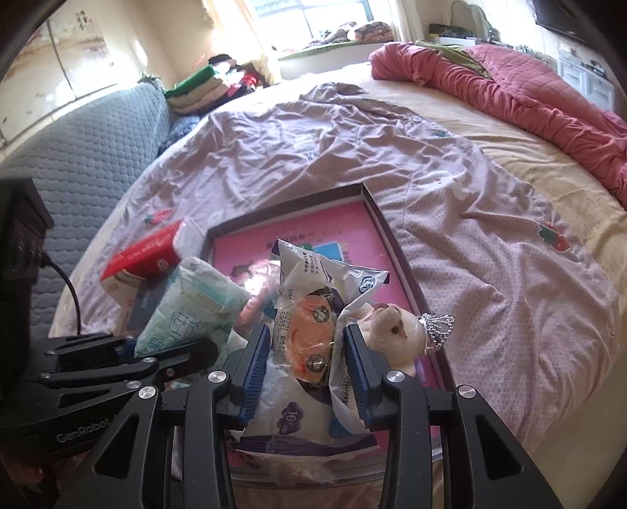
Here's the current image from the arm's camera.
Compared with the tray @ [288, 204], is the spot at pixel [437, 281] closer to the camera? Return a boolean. True
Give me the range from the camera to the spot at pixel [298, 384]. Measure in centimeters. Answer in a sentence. The spot at pixel [298, 384] lies at roughly 10 cm from the camera.
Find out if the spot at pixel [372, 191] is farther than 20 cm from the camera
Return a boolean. True
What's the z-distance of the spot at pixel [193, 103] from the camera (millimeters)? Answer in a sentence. In camera coordinates, the spot at pixel [193, 103] has a depth of 1358 mm.
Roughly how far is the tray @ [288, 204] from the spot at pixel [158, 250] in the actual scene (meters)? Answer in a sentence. Taking depth into account, the tray @ [288, 204] and the spot at pixel [158, 250] are 0.18 m apart.
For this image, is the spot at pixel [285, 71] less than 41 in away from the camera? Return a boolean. False
